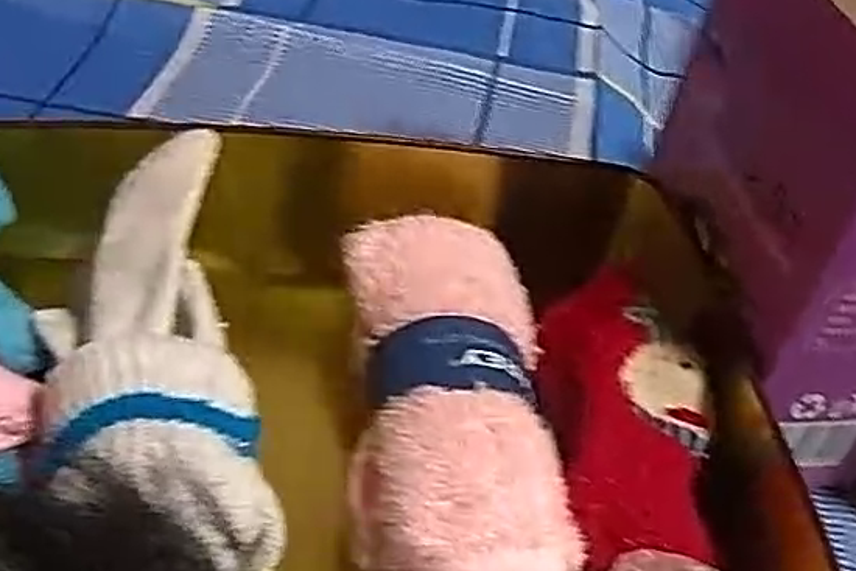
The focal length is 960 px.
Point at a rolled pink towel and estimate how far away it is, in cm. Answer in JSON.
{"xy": [459, 439], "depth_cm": 21.8}
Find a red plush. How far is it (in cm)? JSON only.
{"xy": [645, 427], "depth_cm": 24.0}
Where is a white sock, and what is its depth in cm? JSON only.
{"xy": [164, 409], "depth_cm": 19.2}
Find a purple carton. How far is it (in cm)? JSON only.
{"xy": [825, 190], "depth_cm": 21.8}
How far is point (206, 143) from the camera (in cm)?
24.2
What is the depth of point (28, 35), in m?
0.368
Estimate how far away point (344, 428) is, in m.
0.264
